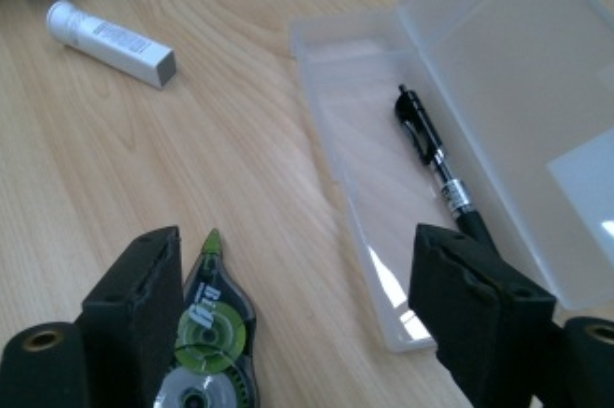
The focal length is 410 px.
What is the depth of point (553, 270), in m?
0.19
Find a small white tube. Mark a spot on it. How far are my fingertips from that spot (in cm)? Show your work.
Where the fingertips would meet: at (295, 248), depth ≈ 11.2 cm
Small white tube: at (113, 43), depth ≈ 25.0 cm
Ahead = object depth − fingertip depth = 25.0 − 11.2 = 13.8 cm
Right of the fingertips ≈ -10.2 cm
Down from the fingertips ≈ -11.8 cm
Distance = √(ahead² + right² + down²) = √(13.8² + (-10.2)² + (-11.8)²) = 20.8 cm
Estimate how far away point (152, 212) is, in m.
0.22
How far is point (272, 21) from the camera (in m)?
0.29
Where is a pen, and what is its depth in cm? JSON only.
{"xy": [410, 113], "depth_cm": 23.7}
